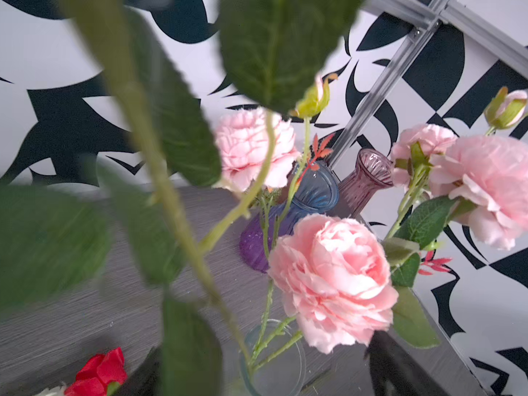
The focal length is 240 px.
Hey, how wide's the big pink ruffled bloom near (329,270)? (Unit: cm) 6.7 centimeters
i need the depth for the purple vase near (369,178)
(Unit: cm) 48.0 centimeters
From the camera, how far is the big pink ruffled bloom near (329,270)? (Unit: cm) 12.9 centimeters
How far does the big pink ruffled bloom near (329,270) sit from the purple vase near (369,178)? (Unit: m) 0.394 meters
